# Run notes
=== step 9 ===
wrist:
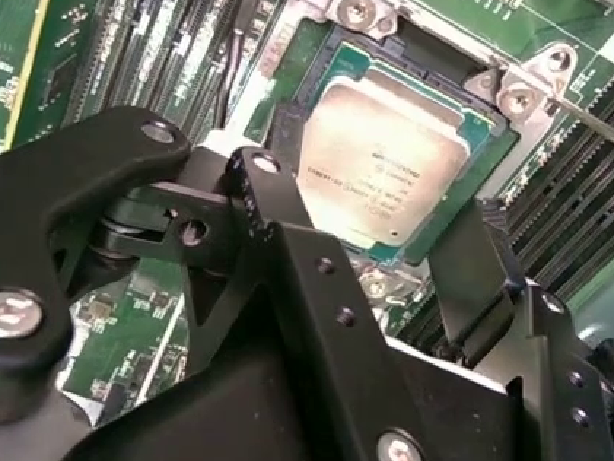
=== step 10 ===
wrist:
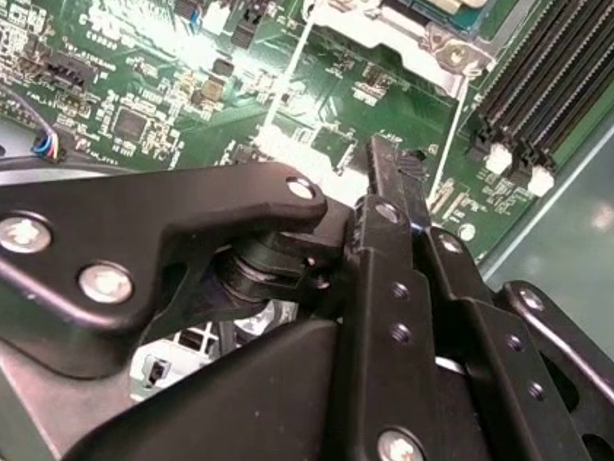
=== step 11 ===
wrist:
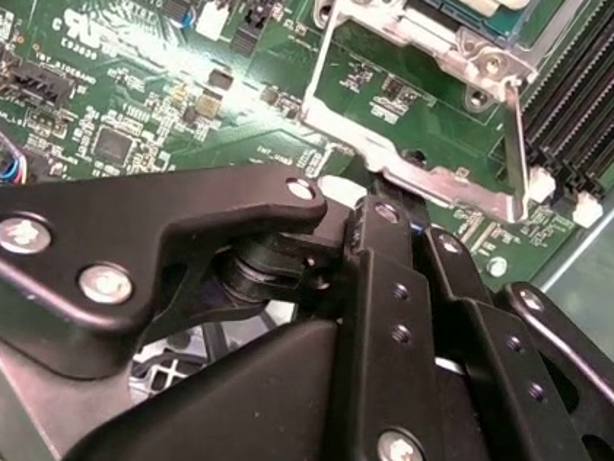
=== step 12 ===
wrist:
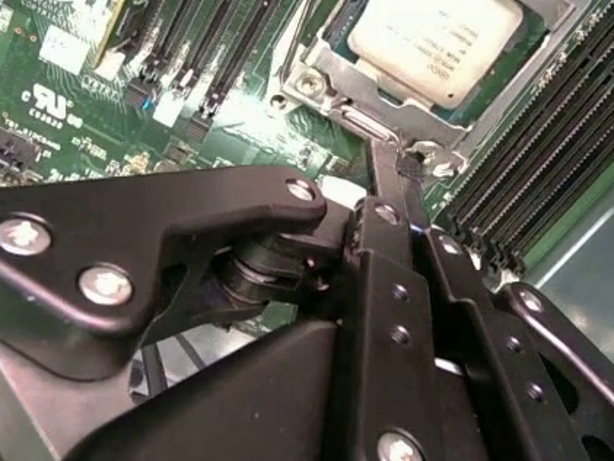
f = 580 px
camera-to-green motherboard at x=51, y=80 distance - 19.1 cm
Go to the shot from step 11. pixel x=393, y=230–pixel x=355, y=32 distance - 8.1 cm
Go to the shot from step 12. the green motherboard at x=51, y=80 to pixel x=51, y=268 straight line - 14.4 cm
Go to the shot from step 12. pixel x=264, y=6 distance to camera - 17.4 cm
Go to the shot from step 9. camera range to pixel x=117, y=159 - 9.3 cm
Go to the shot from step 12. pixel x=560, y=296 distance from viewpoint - 20.7 cm
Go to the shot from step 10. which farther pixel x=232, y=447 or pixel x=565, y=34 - pixel x=565, y=34
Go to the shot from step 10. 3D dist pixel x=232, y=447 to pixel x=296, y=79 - 17.4 cm
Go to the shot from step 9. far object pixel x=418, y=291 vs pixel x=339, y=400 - pixel x=418, y=291
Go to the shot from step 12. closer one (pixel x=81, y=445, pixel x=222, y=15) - pixel x=81, y=445
